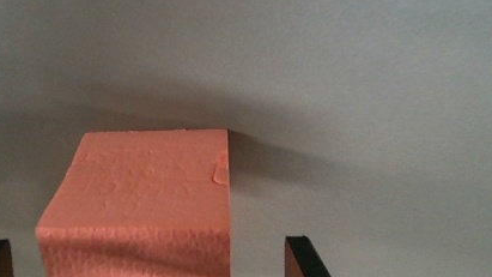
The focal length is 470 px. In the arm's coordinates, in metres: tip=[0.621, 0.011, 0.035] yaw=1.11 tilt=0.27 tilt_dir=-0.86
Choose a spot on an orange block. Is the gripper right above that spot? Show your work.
Orange block: at (143, 248)
Where the gripper would land: (149, 246)
Error right in the image ≈ 0.002 m
Error up in the image ≈ 0.019 m
Image right, in the arm's axes = (cos(yaw), sin(yaw)) = (cos(1.11), sin(1.11)) = (0.445, 0.896)
Image up, in the arm's axes = (-sin(yaw), cos(yaw)) = (-0.896, 0.445)
Move = error right * image right + error up * image up = 0.002 * (0.445, 0.896) + 0.019 * (-0.896, 0.445) = (-0.016, 0.010) m
Target = tip + move = (0.621, 0.011) + (-0.016, 0.010) = (0.605, 0.021) m
Length of the move = sqrt((-0.016)^2 + 0.010^2) = 0.019 m
Lined up (within 0.02 m)? 0.019 < 0.02, so yes
